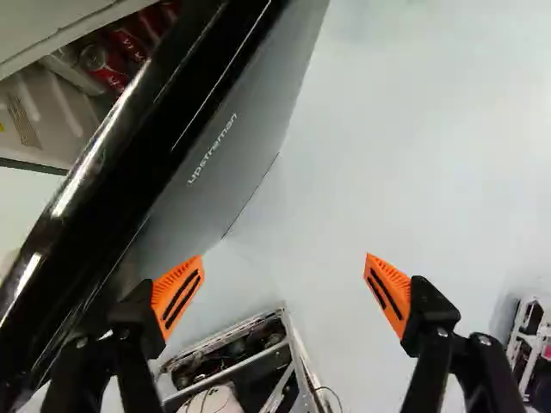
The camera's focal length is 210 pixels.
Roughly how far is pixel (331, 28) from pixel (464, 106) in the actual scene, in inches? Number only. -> 30.2
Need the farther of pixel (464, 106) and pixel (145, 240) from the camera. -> pixel (464, 106)
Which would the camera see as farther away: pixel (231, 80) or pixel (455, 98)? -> pixel (455, 98)
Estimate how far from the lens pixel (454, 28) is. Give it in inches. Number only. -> 39.7
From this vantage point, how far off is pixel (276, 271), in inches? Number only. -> 36.4
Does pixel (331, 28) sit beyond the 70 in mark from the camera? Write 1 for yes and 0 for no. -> 0
